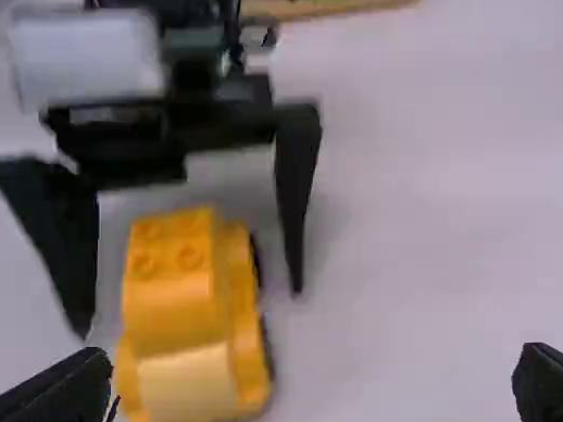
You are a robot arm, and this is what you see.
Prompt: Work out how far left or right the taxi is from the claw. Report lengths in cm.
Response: 4.6 left

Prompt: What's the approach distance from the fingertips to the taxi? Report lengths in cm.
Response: 4.8

